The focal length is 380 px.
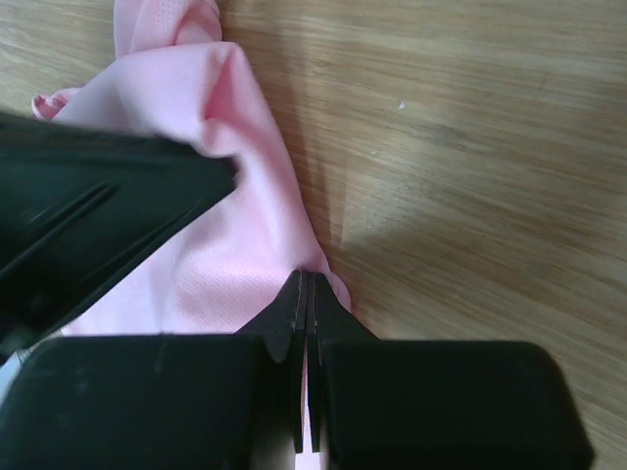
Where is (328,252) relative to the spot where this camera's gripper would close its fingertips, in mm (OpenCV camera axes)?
(8, -11, 0)

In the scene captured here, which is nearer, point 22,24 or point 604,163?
point 604,163

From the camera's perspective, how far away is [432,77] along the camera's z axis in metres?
0.106

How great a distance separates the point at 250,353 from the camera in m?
0.038

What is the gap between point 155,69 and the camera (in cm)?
13.1

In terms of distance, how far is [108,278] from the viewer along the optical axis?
0.414 ft

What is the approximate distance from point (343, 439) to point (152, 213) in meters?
0.113

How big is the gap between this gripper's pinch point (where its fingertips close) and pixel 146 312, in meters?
0.118

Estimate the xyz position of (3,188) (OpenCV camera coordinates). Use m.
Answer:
(-0.088, -0.013, 0.107)

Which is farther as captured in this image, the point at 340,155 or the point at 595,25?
the point at 340,155

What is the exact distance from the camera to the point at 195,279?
0.175m

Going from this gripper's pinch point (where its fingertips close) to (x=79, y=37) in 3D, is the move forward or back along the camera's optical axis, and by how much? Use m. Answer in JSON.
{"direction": "forward", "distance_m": 0.070}

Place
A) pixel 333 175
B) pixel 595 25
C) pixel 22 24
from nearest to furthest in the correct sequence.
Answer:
1. pixel 595 25
2. pixel 333 175
3. pixel 22 24

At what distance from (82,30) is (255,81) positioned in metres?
0.147

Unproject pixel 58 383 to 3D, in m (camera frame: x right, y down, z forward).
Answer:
(-0.022, 0.013, 0.033)

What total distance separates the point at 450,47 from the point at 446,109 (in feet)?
0.051

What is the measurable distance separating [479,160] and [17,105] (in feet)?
1.221

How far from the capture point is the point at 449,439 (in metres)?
0.030

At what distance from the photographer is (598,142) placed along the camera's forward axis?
87 mm

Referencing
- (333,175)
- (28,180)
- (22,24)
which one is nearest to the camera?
(28,180)

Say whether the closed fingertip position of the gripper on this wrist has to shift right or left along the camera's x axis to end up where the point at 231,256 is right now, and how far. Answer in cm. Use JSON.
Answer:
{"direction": "left", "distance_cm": 3.2}

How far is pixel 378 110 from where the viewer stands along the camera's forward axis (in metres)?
0.119

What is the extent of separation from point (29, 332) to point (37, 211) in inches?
1.55

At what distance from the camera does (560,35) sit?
0.281ft

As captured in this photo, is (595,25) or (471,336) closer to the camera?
(595,25)

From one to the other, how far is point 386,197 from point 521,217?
41 mm

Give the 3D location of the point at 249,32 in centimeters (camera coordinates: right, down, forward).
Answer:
(-2.4, -7.5, 14.1)
